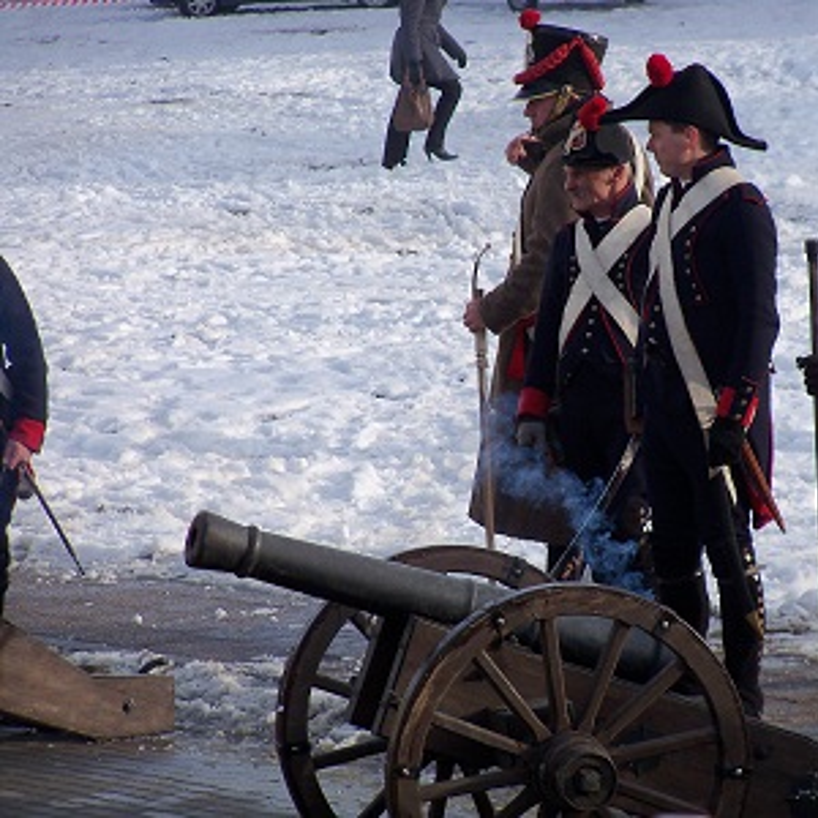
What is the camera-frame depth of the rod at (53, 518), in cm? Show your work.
Opposite edges: (23, 470), (82, 577)
Actual span across the view ≈ 34.8 cm
Apparent span = √((82 − 23)² + (577 − 470)²) = 122 px
Focal length ≈ 6490 px
Distance = focal length × actual span / apparent span = 6490 × 34.8 / 122 = 1851.2 cm
